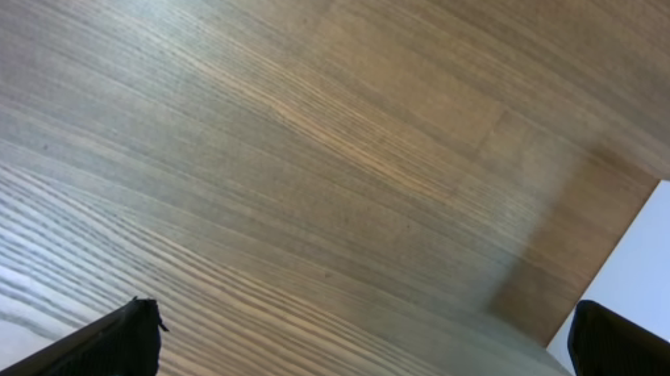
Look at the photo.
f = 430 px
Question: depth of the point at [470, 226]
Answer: Somewhere near 0.360 m.

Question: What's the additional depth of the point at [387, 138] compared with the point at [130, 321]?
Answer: The point at [387, 138] is farther by 0.252 m.

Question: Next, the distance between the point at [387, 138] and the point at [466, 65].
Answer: About 0.088 m, straight-line.

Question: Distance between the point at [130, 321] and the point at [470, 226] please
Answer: They're about 0.313 m apart.

